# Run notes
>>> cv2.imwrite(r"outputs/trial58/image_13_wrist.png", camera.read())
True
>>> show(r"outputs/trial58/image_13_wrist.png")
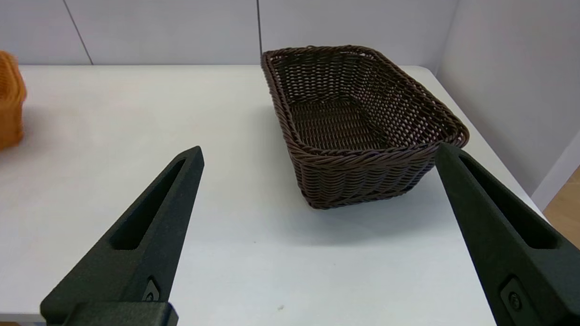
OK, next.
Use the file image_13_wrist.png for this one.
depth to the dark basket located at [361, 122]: 47.6 centimetres
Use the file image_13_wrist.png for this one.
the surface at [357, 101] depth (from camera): 51.1 centimetres
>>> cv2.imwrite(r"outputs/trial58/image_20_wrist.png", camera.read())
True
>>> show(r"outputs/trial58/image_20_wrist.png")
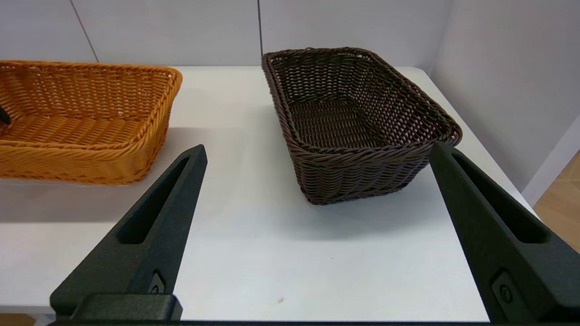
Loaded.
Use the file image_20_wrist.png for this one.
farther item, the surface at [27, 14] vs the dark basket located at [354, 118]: the surface at [27, 14]
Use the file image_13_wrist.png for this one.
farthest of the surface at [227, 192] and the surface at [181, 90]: the surface at [181, 90]
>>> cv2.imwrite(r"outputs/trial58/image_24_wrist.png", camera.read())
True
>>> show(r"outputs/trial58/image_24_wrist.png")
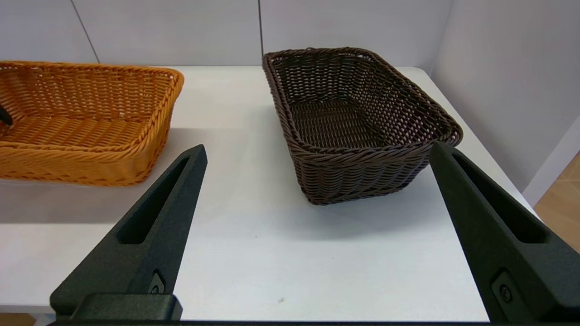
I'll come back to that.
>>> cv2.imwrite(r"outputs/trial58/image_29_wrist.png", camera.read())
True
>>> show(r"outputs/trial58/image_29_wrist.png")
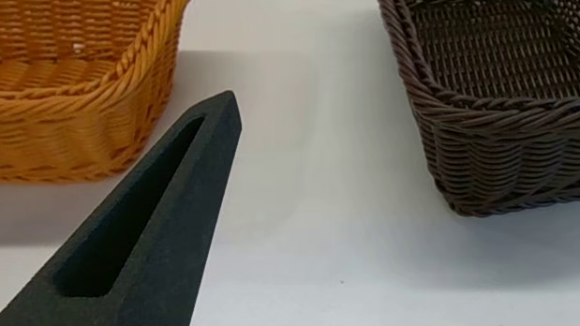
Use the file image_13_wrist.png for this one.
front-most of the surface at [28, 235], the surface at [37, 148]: the surface at [28, 235]
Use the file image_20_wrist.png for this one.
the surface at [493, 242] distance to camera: 8.0 centimetres
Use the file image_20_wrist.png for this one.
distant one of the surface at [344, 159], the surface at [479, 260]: the surface at [344, 159]
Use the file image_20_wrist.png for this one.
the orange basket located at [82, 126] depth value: 45.6 centimetres
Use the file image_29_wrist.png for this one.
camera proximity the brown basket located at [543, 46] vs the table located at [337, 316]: the table
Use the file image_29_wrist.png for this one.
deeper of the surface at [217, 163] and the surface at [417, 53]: the surface at [417, 53]
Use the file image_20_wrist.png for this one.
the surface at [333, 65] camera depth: 49.8 centimetres
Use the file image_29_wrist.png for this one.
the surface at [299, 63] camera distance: 48.0 centimetres
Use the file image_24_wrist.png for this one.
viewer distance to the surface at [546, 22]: 37.1 centimetres
